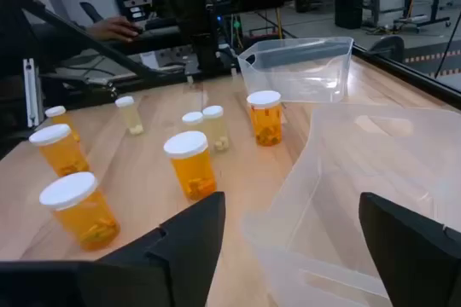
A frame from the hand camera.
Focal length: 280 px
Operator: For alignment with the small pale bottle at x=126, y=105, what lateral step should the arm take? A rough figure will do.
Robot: Left 24 cm.
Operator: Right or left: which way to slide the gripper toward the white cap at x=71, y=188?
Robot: Left.
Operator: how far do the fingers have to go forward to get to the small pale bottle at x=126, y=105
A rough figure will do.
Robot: 35 cm.
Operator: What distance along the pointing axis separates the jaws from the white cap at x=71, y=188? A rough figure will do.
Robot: 12 cm.
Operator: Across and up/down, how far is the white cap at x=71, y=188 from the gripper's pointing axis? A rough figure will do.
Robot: Left 18 cm; down 6 cm.
